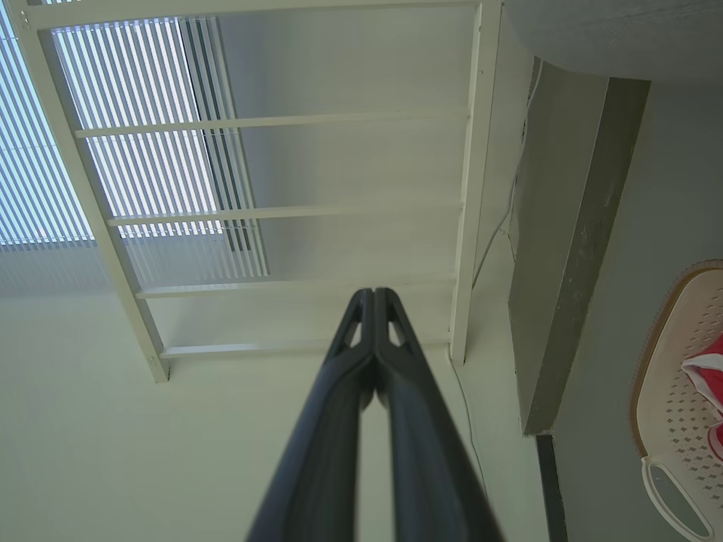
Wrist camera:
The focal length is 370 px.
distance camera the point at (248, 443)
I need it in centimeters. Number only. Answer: 100.9
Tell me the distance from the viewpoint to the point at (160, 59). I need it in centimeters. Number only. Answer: 75.1
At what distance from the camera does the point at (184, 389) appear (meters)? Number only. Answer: 1.066
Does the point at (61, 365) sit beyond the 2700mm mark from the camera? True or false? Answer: false
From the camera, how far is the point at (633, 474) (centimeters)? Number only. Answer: 67.5
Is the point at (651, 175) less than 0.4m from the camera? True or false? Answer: false
